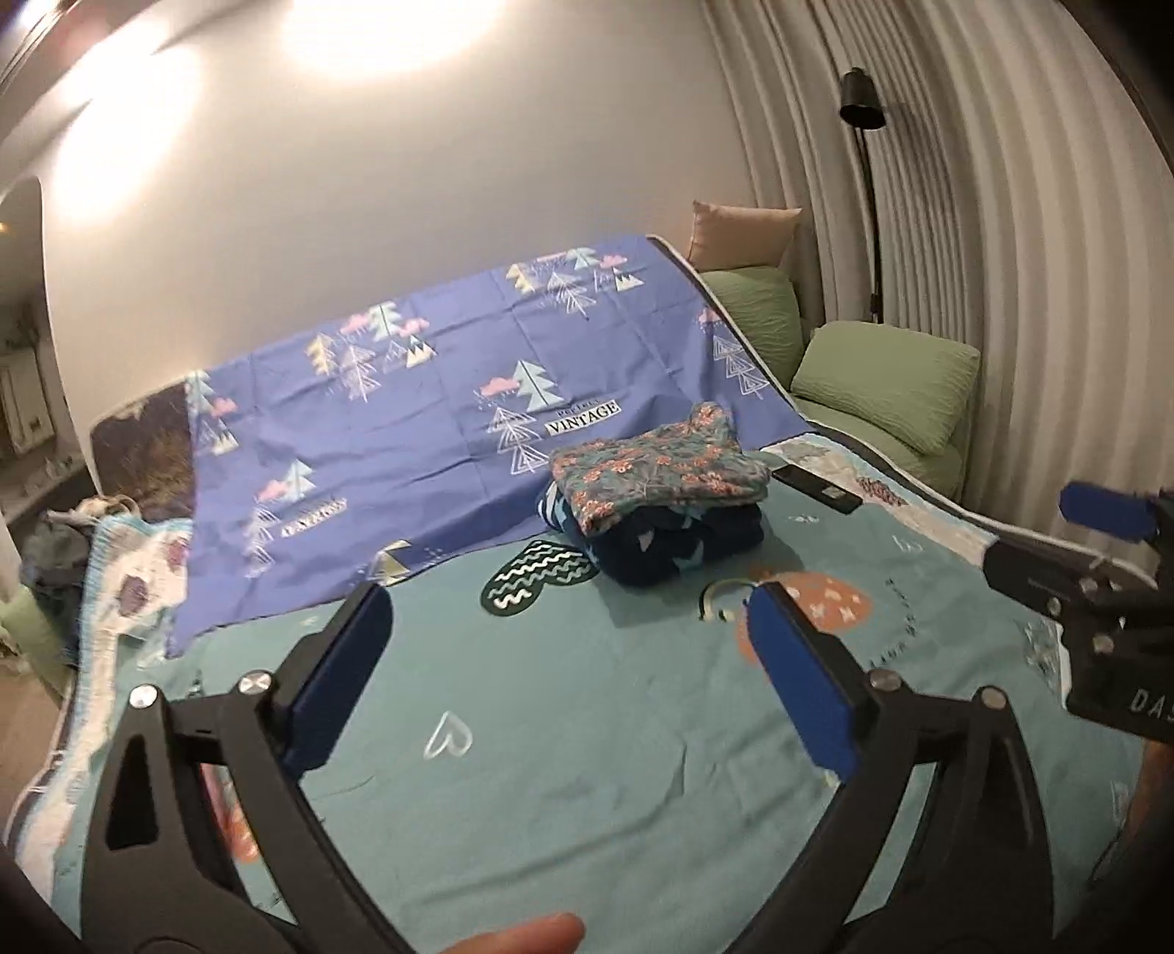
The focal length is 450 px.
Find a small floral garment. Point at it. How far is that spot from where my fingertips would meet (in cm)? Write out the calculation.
Where the fingertips would meet: at (568, 583), depth ~ 13.1 cm
Small floral garment: at (690, 461), depth ~ 45.8 cm
Ahead = object depth - fingertip depth = 45.8 - 13.1 = 32.7 cm
Right of the fingertips ~ 12.6 cm
Down from the fingertips ~ -3.9 cm
Straight-line distance = sqrt(ahead**2 + right**2 + down**2) = sqrt(32.7**2 + 12.6**2 + (-3.9)**2) = 35.3 cm
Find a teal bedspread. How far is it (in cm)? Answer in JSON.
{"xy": [593, 750], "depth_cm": 27.9}
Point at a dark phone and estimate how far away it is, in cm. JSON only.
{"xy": [805, 481], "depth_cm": 64.3}
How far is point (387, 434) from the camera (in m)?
0.928
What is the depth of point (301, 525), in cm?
77.8
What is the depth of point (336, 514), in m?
0.781
